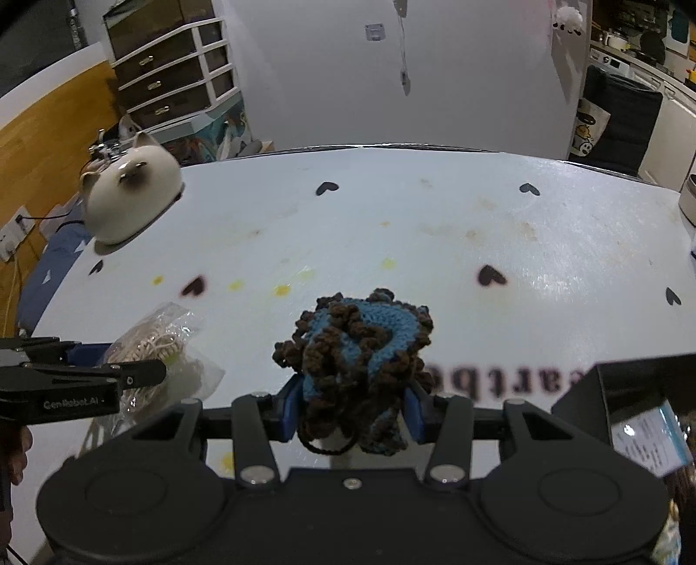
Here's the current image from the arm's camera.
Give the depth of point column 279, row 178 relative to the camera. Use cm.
About 42cm
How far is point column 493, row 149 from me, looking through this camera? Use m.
About 0.96m
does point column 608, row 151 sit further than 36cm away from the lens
Yes
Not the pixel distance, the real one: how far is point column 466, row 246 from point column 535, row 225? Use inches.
About 4in
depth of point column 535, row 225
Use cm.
About 31cm
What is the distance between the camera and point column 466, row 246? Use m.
About 0.30m
